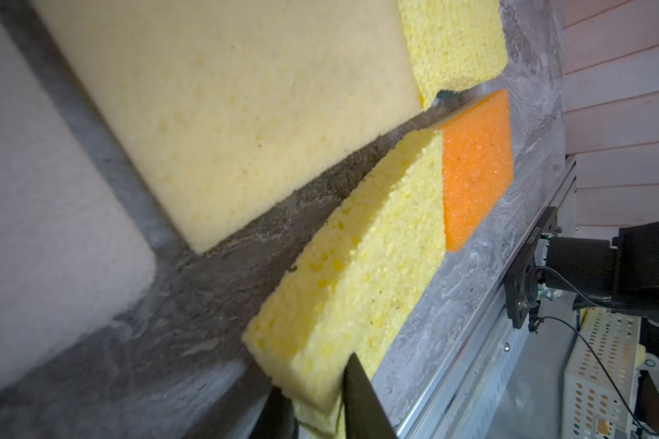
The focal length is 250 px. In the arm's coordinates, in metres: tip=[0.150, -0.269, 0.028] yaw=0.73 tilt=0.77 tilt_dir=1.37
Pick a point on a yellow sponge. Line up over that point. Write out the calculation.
Yellow sponge: pixel (360, 266)
Spot straight below the gripper: (322, 363)
Offset right in the picture ≈ 0.001 m
Offset up in the picture ≈ 0.038 m
Picture right, in the arm's axes = (cos(yaw), sin(yaw)) = (cos(0.73), sin(0.73)) = (0.745, 0.667)
Picture up, in the arm's axes = (-sin(yaw), cos(yaw)) = (-0.667, 0.745)
Move = offset right × picture right + offset up × picture up = 0.001 × (0.745, 0.667) + 0.038 × (-0.667, 0.745) = (-0.025, 0.029) m
Target = tip + move = (0.150, -0.269) + (-0.025, 0.029) = (0.125, -0.240) m
Distance to move = √((-0.025)² + 0.029²) = 0.038 m
Lined up to begin with (within 0.02 m)? 0.038 ≥ 0.02, so no
